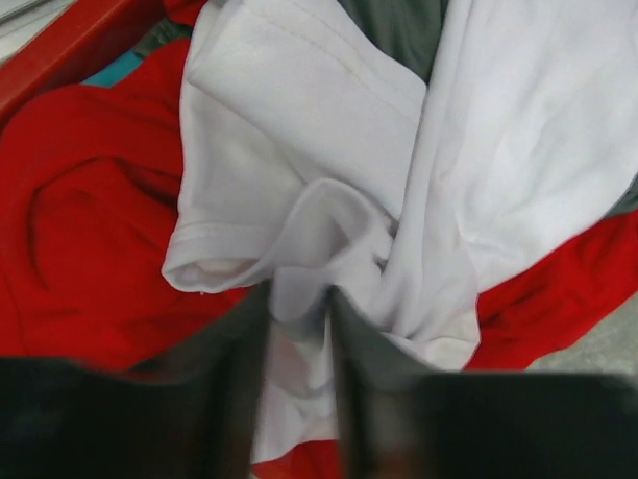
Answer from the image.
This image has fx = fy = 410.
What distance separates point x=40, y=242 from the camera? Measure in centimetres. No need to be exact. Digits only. 14
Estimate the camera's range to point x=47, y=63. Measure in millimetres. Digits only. 168
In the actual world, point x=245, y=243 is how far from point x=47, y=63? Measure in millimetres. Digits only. 117
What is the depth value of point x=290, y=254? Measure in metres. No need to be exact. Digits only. 0.15
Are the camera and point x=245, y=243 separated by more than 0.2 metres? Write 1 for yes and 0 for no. 0
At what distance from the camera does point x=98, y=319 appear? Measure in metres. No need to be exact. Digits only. 0.18
